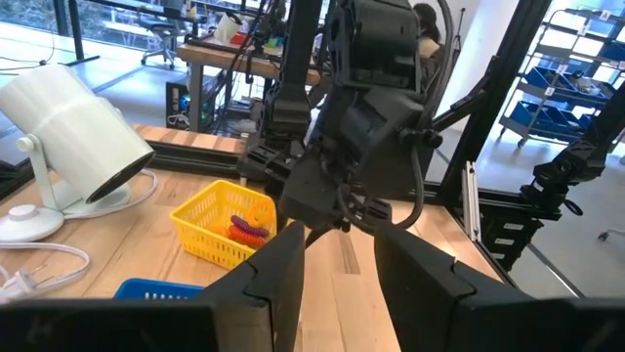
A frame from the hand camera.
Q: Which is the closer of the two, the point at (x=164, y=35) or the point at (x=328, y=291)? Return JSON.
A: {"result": "point at (x=328, y=291)"}
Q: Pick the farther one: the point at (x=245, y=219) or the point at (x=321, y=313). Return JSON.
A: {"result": "point at (x=245, y=219)"}
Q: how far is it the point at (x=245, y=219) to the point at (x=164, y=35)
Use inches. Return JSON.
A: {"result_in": 159.0}
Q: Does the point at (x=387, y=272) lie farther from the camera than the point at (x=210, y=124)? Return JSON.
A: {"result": false}
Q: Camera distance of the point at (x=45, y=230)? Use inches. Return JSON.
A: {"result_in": 14.6}
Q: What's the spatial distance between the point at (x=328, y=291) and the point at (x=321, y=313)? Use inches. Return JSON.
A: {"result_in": 1.4}
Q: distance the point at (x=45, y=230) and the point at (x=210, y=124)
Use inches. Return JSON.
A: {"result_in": 78.5}
